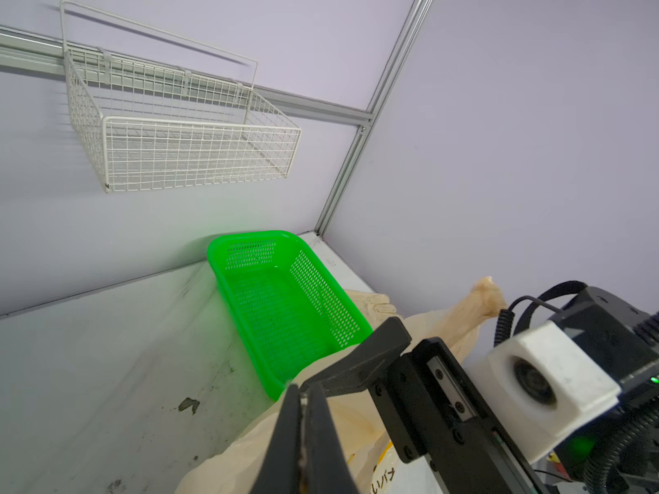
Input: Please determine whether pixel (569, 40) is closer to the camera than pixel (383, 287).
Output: yep
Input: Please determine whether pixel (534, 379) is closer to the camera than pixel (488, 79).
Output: yep
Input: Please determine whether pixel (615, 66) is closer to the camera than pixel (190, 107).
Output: nope
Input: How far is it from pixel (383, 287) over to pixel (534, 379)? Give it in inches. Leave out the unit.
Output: 31.4
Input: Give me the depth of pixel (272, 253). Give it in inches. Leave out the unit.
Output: 29.2
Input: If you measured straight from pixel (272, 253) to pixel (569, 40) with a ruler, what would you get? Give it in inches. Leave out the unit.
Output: 29.5
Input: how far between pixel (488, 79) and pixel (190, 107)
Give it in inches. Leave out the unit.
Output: 25.4
